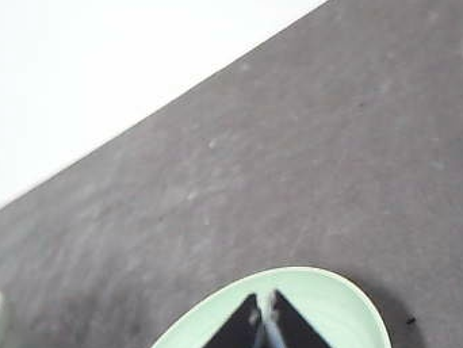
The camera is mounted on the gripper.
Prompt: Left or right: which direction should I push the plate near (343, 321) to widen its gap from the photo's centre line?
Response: right

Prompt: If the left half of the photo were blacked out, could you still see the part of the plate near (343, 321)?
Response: yes

